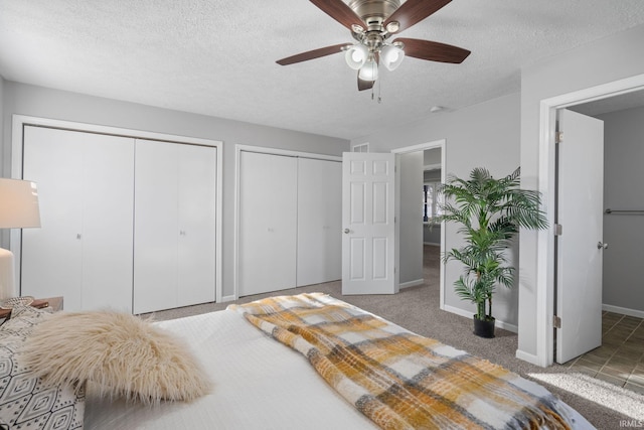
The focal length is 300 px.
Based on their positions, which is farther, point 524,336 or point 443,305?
point 443,305

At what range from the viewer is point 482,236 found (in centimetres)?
274

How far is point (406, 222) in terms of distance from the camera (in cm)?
489

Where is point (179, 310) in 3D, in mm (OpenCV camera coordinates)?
(-1679, 1127, 3570)

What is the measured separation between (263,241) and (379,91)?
254cm

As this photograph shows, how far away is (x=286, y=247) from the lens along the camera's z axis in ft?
14.8

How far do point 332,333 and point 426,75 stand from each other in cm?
231

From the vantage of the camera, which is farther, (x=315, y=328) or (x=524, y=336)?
(x=524, y=336)

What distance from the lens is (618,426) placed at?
5.54ft

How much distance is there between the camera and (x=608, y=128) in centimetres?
374

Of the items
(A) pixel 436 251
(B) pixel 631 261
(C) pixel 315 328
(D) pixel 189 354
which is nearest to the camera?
(D) pixel 189 354

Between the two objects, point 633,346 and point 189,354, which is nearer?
point 189,354

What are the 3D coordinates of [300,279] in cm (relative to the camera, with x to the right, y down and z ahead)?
(-33, 99, 466)

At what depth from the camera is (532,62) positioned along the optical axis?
241 centimetres

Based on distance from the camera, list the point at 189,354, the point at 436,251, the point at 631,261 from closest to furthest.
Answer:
the point at 189,354, the point at 631,261, the point at 436,251

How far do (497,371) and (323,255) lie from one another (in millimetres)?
3834

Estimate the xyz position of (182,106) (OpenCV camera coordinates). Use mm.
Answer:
(-1592, -1242, 3459)

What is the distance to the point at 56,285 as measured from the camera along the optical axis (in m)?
3.04

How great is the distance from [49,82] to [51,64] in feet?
1.61

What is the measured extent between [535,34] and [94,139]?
4.04 metres

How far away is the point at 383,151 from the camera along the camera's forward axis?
4551mm

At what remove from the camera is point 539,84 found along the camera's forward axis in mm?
2391

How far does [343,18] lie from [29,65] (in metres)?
2.77
